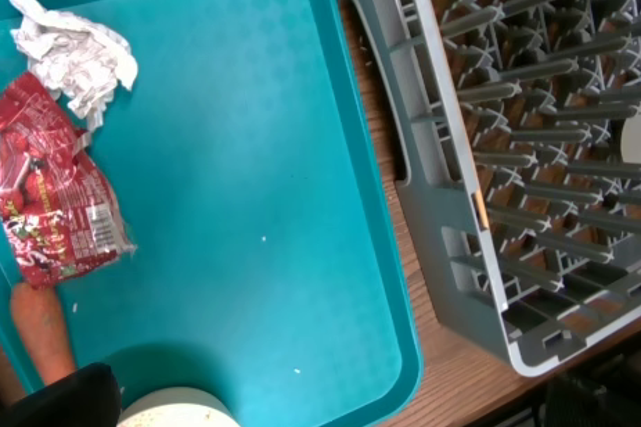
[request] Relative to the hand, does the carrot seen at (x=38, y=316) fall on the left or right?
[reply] Left.
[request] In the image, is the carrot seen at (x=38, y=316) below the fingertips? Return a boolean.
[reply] False.
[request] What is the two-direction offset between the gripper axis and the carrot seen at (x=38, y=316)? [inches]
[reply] 7.9 inches left, then 4.5 inches down.
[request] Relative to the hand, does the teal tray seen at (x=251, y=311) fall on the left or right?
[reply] Left.
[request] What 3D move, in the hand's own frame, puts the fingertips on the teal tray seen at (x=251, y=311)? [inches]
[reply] 2.7 inches left, then 6.1 inches down, then 9.3 inches forward.
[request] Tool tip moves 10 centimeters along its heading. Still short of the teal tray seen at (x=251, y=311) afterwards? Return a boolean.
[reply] True
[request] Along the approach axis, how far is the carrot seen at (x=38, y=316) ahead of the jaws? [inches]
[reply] Roughly 6.9 inches.
